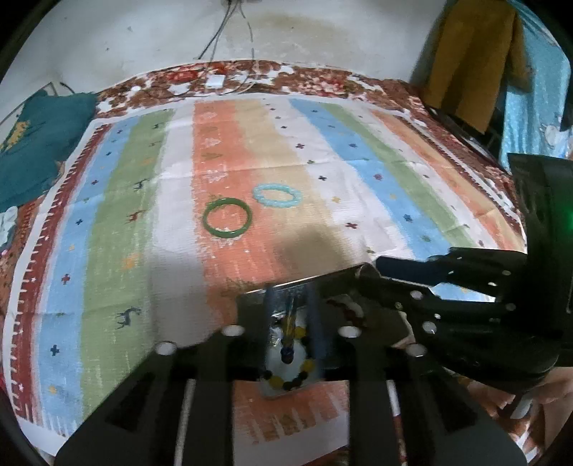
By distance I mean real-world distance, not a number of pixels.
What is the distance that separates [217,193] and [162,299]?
0.189 m

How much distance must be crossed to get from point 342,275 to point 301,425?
158 millimetres

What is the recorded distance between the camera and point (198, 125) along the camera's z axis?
0.471m

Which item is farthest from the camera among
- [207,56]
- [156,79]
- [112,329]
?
[207,56]

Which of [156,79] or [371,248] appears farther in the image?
[156,79]

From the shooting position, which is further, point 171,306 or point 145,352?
point 171,306

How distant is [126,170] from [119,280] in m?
0.254

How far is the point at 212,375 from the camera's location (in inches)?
2.17

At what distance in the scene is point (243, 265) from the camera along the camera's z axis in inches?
10.46

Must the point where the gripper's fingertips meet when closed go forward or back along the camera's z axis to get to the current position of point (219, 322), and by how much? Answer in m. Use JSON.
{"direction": "forward", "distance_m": 0.086}

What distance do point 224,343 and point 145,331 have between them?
18.6 cm

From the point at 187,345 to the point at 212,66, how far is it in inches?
40.58

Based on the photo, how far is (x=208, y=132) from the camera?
45.6cm

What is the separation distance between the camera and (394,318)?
192mm

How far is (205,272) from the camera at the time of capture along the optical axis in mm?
249

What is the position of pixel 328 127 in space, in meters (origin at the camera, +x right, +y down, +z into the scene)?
(0.108, -0.306, 0.556)

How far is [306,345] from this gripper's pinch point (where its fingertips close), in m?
0.118

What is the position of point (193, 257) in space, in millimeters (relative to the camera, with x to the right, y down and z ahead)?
(-122, 26, 258)

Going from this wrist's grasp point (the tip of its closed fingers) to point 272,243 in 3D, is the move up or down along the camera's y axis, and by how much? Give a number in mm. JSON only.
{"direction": "up", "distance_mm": 27}

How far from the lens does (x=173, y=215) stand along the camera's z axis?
0.293m

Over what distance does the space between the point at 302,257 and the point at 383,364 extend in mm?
228

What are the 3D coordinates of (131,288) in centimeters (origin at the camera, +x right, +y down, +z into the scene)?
(-19.4, 6.2, 21.3)

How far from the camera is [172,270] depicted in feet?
0.792

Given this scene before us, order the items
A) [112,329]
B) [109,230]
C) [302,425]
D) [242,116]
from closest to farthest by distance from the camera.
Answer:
[302,425]
[112,329]
[109,230]
[242,116]

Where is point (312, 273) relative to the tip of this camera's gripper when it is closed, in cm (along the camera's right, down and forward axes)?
(2.8, 1.1, 14.4)

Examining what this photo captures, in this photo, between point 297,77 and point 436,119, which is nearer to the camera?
point 297,77

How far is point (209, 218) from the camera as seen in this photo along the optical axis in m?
0.302
